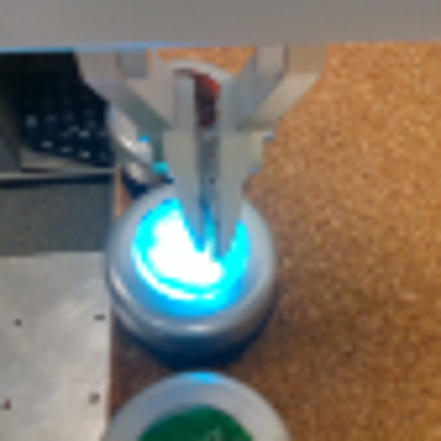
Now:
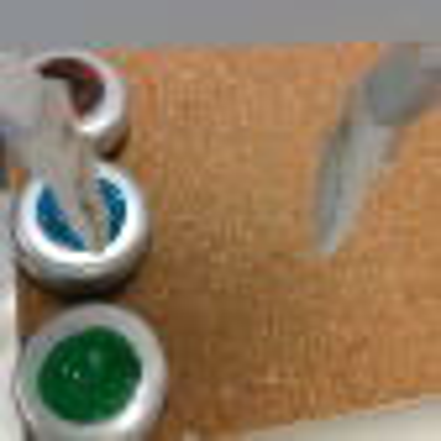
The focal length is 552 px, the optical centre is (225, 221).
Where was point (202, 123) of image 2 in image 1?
[344, 153]
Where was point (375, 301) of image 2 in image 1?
out of view
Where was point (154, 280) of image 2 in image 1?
[281, 347]
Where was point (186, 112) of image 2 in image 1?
[324, 140]
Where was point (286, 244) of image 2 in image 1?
out of view
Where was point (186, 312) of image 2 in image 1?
[323, 393]
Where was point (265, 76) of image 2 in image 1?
[424, 97]
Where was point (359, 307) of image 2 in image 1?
out of view
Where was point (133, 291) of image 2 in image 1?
[254, 359]
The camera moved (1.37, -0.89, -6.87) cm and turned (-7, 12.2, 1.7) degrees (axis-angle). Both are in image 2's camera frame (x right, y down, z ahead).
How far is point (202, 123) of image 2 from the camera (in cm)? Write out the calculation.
Same point in image 1: (344, 153)
Lens distortion: small
Corrected for the turn = (344, 153) rotated by (7, -12.2, -1.7) degrees = (223, 83)
Disparity in y = 83 − 123 = -40 px
Pixels from centre = 83 − 221 = -138 px
Depth = (focal length × move down − pixels from centre × move ahead) ÷ disparity = (552 × (-0.89) − (-138) × (-6.87)) ÷ (-40) = (-491.28 − 948.06) ÷ (-40) = -1439.34 ÷ (-40) = 36.0 cm
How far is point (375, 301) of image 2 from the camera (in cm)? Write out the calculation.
Same point in image 1: out of view, so can't triangulate
Depth ≈ 32.2 cm
